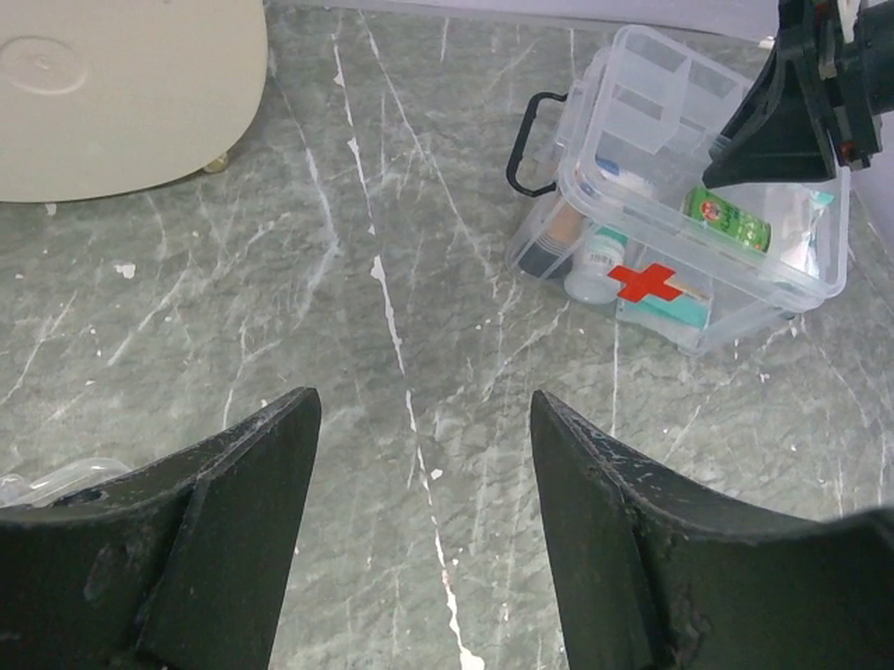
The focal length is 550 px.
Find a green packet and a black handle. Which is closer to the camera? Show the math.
Green packet: at (703, 205), depth ~ 37.2 cm
Black handle: at (513, 182), depth ~ 49.0 cm
Compare the depths: 37.2 < 49.0
Answer: green packet
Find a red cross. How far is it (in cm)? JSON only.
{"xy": [647, 282], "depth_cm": 42.2}
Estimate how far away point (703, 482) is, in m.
0.45
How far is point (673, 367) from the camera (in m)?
0.48
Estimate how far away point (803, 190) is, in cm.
40.3
